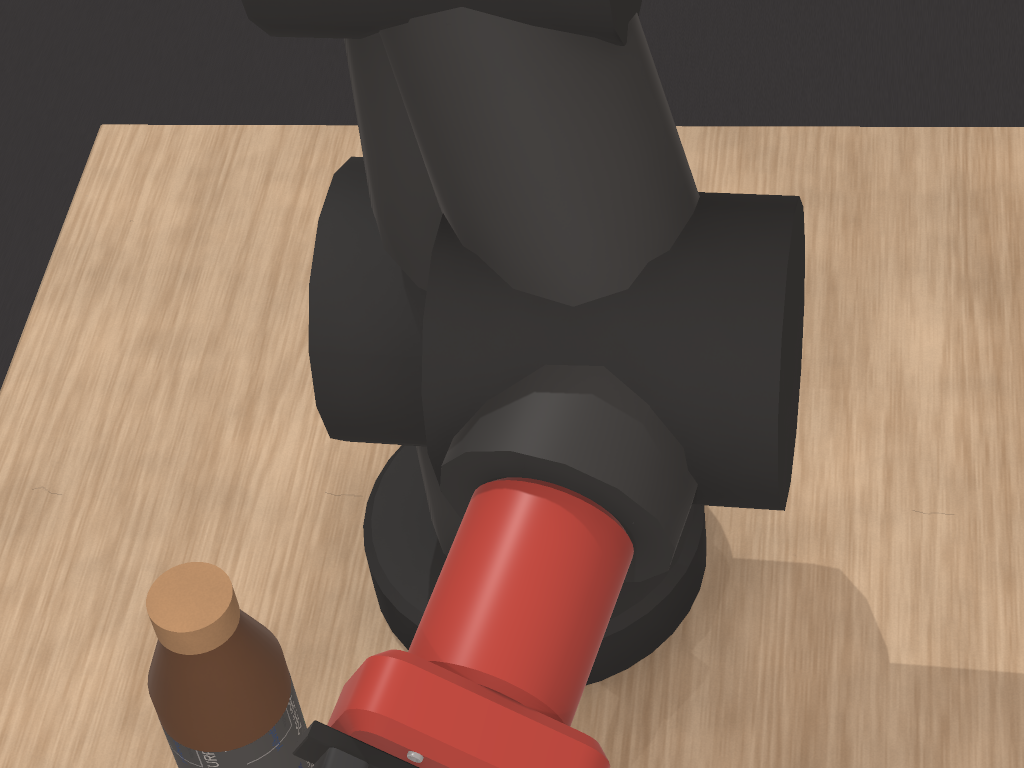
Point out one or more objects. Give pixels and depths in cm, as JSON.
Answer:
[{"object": "bottle", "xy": [219, 676], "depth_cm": 75.1}]

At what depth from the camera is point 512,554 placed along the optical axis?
68.3 cm

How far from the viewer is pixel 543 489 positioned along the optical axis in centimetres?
69.4

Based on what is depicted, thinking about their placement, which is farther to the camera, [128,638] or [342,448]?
[342,448]

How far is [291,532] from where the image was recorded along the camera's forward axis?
0.95 meters

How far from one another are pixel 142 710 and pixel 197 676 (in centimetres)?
15.1

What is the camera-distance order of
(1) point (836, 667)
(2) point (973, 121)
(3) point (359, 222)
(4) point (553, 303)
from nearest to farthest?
1. (4) point (553, 303)
2. (3) point (359, 222)
3. (1) point (836, 667)
4. (2) point (973, 121)

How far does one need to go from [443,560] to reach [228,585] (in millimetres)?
154

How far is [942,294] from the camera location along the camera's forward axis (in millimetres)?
1002

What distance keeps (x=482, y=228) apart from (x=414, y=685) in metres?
0.15

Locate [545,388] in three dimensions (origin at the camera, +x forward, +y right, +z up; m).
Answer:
(0.699, 0.011, -0.001)

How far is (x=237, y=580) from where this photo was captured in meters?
0.93

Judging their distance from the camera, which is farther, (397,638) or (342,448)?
(342,448)

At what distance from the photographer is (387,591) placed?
0.88 metres

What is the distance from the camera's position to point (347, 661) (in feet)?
2.94

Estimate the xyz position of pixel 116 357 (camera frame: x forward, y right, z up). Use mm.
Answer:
(1031, -187, 13)

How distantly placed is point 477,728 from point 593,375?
121 mm

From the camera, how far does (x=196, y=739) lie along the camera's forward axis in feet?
2.51
